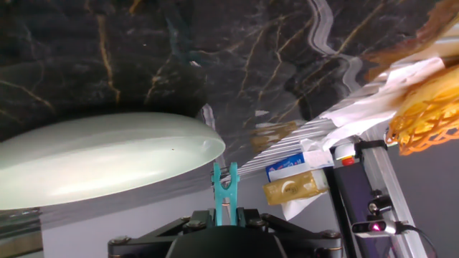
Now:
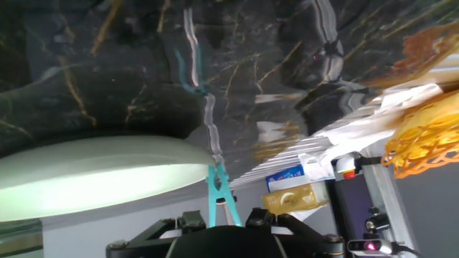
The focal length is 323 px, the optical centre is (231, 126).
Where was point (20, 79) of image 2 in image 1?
[57, 41]
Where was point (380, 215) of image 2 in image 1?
[382, 197]
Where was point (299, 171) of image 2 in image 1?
[299, 159]
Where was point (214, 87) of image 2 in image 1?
[236, 55]
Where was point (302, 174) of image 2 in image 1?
[302, 162]
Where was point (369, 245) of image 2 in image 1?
[374, 226]
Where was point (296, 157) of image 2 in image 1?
[298, 143]
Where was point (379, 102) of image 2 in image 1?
[385, 78]
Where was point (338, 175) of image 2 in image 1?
[336, 163]
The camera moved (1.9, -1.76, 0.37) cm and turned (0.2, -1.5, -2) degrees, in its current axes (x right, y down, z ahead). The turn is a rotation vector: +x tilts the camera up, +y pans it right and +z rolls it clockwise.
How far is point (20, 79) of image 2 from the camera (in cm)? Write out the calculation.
Same point in image 1: (57, 41)
Lens distortion: small
Without the rotation = (57, 41) rotated by (-0.2, 1.5, 2) degrees = (71, 38)
Shift in x = 71 - 20 = 51 px
Pixels from centre = 71 - 231 = -160 px
Depth = (focal length * move right - pixels from centre * move ahead) / shift = (323 * 1.9 - (-160) * 0.37) / 51 = (613.7 - (-59.2)) / 51 = 672.9 / 51 = 13.2 cm
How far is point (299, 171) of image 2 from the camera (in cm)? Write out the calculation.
Same point in image 1: (299, 159)
Lens distortion: small
Without the rotation = (299, 159) rotated by (-0.2, 1.5, 2) degrees = (307, 163)
Shift in x = 307 - 299 = 8 px, too small to triangulate
Depth by eye ≈ 74.9 cm
